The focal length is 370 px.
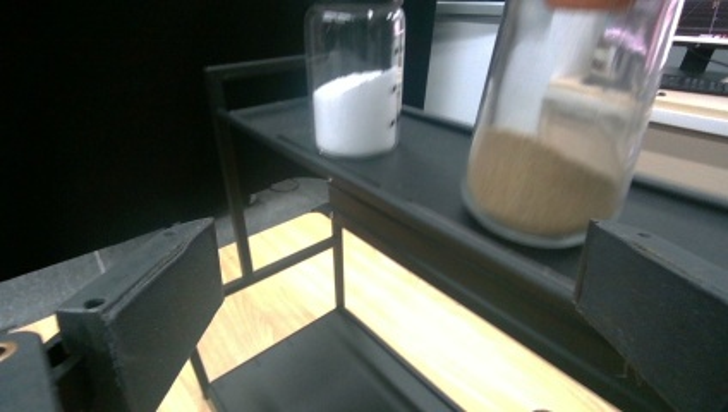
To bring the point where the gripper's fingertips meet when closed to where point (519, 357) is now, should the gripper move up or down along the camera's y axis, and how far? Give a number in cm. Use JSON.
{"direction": "down", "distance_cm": 15.8}

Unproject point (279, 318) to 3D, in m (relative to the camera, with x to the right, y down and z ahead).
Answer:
(-0.095, 0.127, 0.419)

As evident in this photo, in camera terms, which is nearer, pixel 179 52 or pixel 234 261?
pixel 234 261

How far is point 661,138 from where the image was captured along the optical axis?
112.5 centimetres

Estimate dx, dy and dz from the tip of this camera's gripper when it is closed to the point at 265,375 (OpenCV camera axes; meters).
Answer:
(-0.101, 0.153, 0.238)

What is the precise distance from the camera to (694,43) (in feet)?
4.19

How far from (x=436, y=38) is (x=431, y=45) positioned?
35mm

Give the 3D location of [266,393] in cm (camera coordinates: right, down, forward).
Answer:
(-8.7, 17.0, 33.4)

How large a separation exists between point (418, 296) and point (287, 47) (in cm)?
116.0

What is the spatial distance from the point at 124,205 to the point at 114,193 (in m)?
0.06

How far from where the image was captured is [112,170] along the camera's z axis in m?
1.17

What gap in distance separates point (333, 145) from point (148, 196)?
4.099 ft

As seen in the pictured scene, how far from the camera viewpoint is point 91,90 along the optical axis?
104.3 cm

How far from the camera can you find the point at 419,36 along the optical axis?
1.38m

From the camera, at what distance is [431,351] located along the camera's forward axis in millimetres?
407

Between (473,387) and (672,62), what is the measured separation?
5.382 ft

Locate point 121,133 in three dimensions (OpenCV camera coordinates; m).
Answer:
(-0.742, -0.222, 1.135)

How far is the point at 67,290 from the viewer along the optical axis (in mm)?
1373

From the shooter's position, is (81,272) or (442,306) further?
(81,272)

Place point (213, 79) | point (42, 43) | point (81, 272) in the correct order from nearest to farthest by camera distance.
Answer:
point (213, 79) < point (42, 43) < point (81, 272)

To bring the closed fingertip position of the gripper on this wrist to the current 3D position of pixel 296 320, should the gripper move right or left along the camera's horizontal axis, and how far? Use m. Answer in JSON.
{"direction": "left", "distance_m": 0.084}

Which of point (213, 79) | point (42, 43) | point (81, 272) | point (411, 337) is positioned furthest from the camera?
point (81, 272)

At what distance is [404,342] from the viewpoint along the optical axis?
41.8cm

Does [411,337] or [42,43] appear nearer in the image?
[411,337]

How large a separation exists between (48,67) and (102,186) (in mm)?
360

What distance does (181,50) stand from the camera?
1.14m

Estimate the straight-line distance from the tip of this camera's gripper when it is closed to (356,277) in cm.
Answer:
42.2
